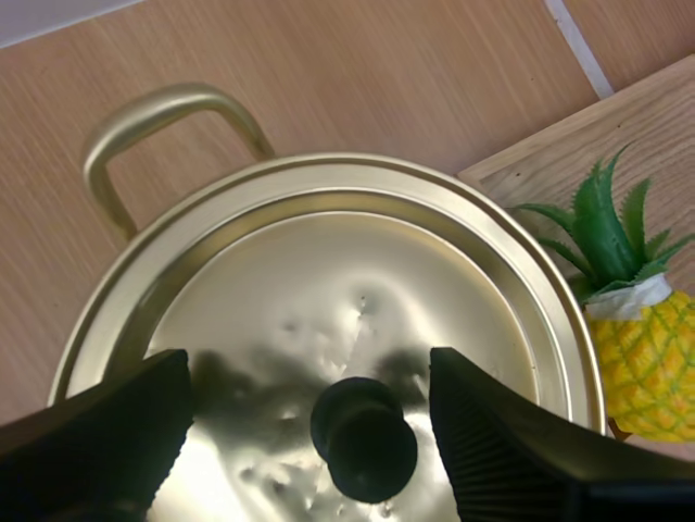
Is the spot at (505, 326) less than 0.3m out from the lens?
Yes
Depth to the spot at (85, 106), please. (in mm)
About 194mm.
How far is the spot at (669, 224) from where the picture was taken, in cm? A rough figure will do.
Looks like 24cm.
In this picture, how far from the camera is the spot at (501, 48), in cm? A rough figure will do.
Maybe 24cm.
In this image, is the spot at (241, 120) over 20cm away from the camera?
No
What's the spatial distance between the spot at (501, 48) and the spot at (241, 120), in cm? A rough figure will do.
It's about 19cm.
